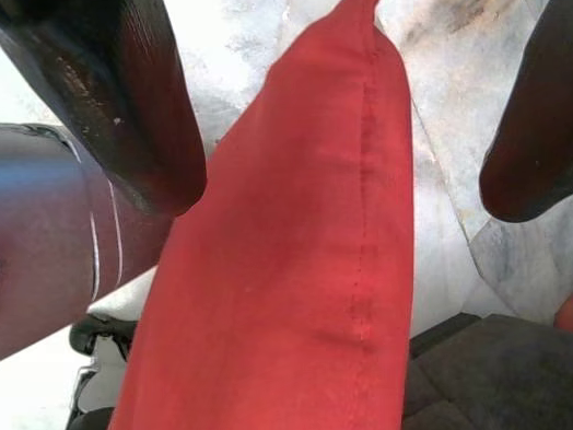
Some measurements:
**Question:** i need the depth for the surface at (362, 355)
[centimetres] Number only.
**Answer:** 10.6

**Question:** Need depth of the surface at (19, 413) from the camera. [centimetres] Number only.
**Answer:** 71.9

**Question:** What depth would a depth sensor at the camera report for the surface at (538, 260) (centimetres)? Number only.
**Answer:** 80.4

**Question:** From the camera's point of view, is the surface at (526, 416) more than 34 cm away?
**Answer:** Yes.

